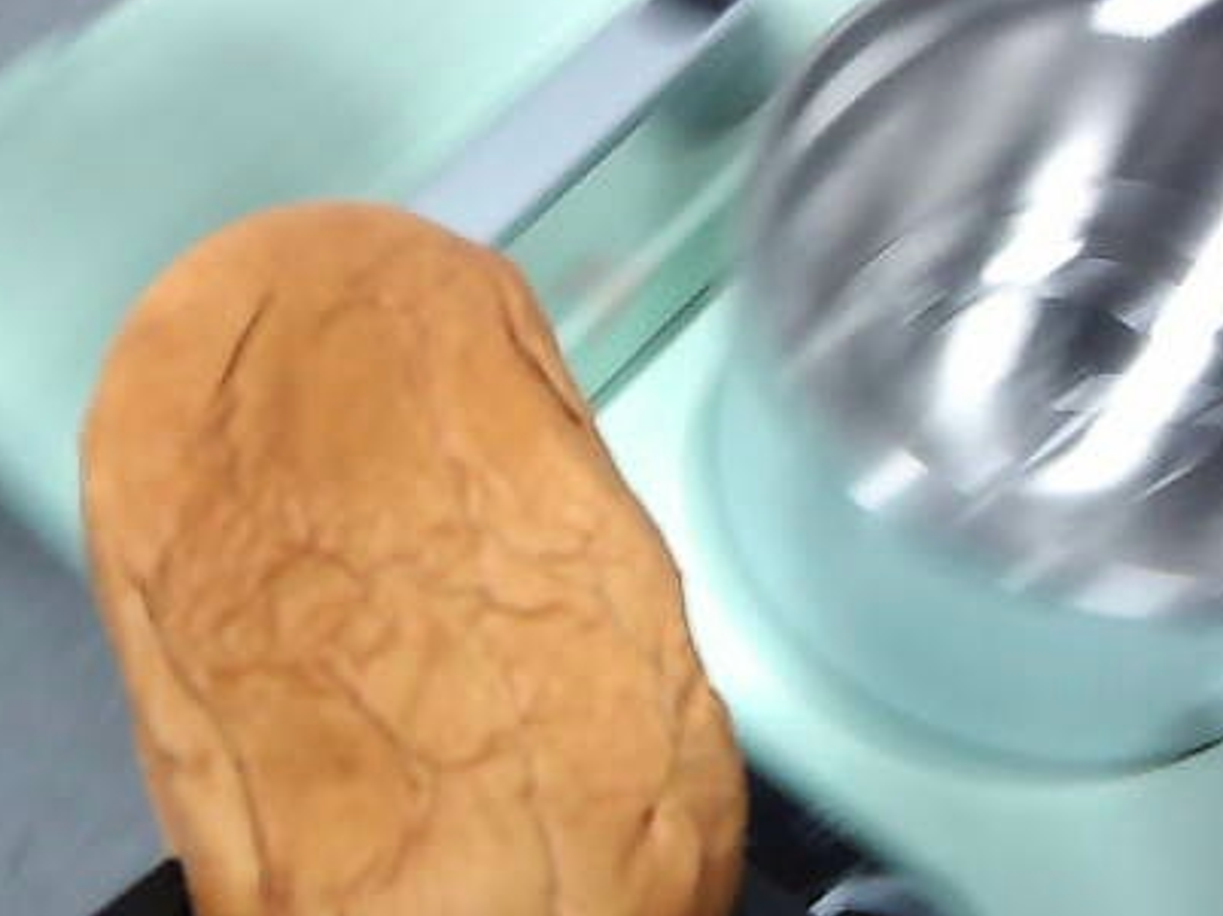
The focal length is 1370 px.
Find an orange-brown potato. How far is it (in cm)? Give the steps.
Position in the image: (403, 701)
Endpoints: (146, 779), (698, 652)
Span in the image = √((698 − 146)² + (779 − 652)²) = 566 px
Actual span ≈ 4.5 cm
Depth = focal length × actual span / span in the image = 1370 × 4.5 / 566 = 10.9 cm
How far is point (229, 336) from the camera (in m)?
0.11
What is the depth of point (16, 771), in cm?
38.2
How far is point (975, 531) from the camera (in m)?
0.23
